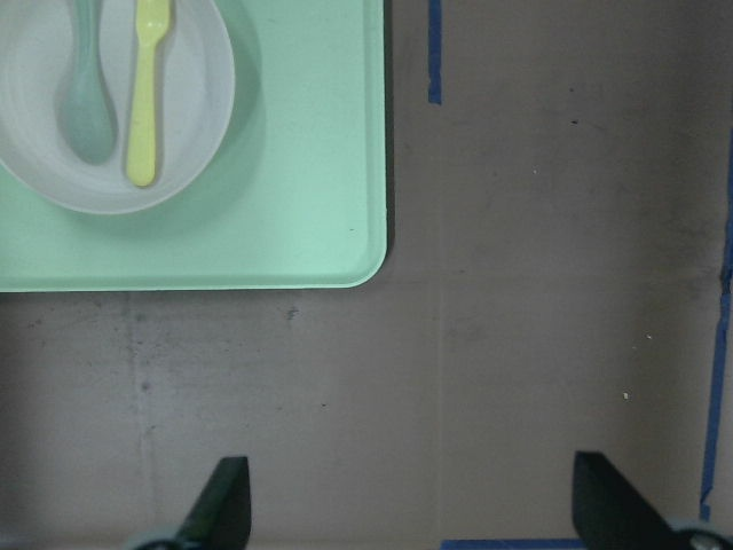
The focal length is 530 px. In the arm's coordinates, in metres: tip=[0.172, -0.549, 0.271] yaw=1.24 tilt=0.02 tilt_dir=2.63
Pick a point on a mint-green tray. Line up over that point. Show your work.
Mint-green tray: at (286, 211)
Going straight down, the gripper lands at: (385, 320)
Error right in the picture ≈ -0.075 m
Error up in the picture ≈ 0.089 m
Picture right, in the arm's axes = (cos(yaw), sin(yaw)) = (cos(1.24), sin(1.24)) = (0.325, 0.946)
Picture up, in the arm's axes = (-sin(yaw), cos(yaw)) = (-0.946, 0.325)
Move = error right × picture right + error up × picture up = -0.075 × (0.325, 0.946) + 0.089 × (-0.946, 0.325) = (-0.109, -0.042) m
Goal = tip + move = (0.172, -0.549) + (-0.109, -0.042) = (0.063, -0.591) m
Length of the move = √((-0.109)² + (-0.042)²) = 0.117 m
Lined up before moving (within 0.02 m)? 0.117 ≥ 0.02, so no
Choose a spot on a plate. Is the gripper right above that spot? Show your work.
Plate: at (37, 34)
Going straight down, the gripper lands at: (385, 320)
Error right in the picture ≈ -0.258 m
Error up in the picture ≈ 0.225 m
Picture right, in the arm's axes = (cos(yaw), sin(yaw)) = (cos(1.24), sin(1.24)) = (0.325, 0.946)
Picture up, in the arm's axes = (-sin(yaw), cos(yaw)) = (-0.946, 0.325)
Move = error right × picture right + error up × picture up = -0.258 × (0.325, 0.946) + 0.225 × (-0.946, 0.325) = (-0.297, -0.171) m
Goal = tip + move = (0.172, -0.549) + (-0.297, -0.171) = (-0.125, -0.720) m
Length of the move = √((-0.297)² + (-0.171)²) = 0.343 m
Lined up (within 0.02 m)? 0.343 ≥ 0.02, so no
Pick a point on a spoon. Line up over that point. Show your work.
Spoon: at (87, 117)
Going straight down, the gripper lands at: (385, 320)
Error right in the picture ≈ -0.224 m
Error up in the picture ≈ 0.164 m
Picture right, in the arm's axes = (cos(yaw), sin(yaw)) = (cos(1.24), sin(1.24)) = (0.325, 0.946)
Picture up, in the arm's axes = (-sin(yaw), cos(yaw)) = (-0.946, 0.325)
Move = error right × picture right + error up × picture up = -0.224 × (0.325, 0.946) + 0.164 × (-0.946, 0.325) = (-0.228, -0.159) m
Goal = tip + move = (0.172, -0.549) + (-0.228, -0.159) = (-0.056, -0.708) m
Length of the move = √((-0.228)² + (-0.159)²) = 0.278 m
Lined up before moving (within 0.02 m)? 0.278 ≥ 0.02, so no
